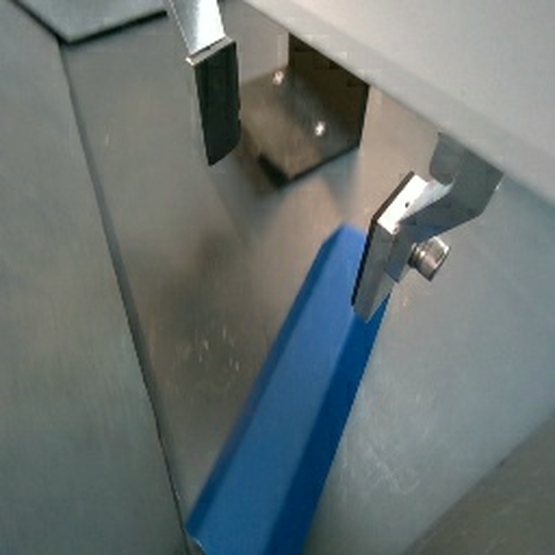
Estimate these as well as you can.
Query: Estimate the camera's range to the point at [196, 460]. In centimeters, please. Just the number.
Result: 19.1
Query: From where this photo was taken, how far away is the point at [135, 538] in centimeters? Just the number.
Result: 15.1
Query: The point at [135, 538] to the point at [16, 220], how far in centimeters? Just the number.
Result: 16.3
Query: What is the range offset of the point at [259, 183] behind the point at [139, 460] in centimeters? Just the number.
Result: 12.0
